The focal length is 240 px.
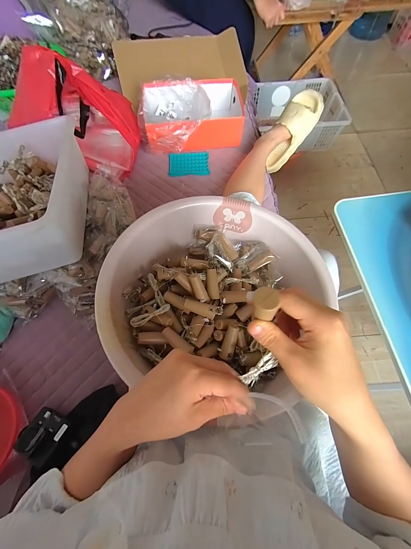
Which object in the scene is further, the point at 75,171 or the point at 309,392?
the point at 75,171

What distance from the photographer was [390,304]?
0.49 meters

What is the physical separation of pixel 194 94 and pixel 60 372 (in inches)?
32.70

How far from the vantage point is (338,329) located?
0.18m

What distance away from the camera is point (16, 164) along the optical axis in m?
0.50

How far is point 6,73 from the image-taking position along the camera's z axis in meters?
0.70

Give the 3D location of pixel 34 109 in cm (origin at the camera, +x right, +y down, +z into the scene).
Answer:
(-42.5, -41.1, 58.6)

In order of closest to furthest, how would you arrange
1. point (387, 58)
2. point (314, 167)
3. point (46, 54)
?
point (46, 54) < point (314, 167) < point (387, 58)

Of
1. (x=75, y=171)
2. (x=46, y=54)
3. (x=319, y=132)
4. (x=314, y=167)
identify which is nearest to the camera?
(x=75, y=171)

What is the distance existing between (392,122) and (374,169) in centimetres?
40.8

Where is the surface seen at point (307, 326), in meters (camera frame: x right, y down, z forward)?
(0.080, 0.041, 0.185)

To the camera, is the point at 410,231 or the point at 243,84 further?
the point at 243,84

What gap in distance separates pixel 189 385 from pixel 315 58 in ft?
5.16

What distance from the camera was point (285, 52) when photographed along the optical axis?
181.5 cm

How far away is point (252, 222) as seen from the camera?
1.394 feet

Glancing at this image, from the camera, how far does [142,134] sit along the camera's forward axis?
0.68 metres

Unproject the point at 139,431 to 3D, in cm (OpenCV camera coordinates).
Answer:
(-5.7, 13.5, 20.3)

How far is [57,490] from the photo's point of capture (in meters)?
0.24

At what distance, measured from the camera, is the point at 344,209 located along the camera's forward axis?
590 mm

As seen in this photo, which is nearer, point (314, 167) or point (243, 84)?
point (243, 84)

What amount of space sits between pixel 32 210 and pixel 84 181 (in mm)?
153

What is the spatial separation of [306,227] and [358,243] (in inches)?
25.81

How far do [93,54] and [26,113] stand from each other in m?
0.41
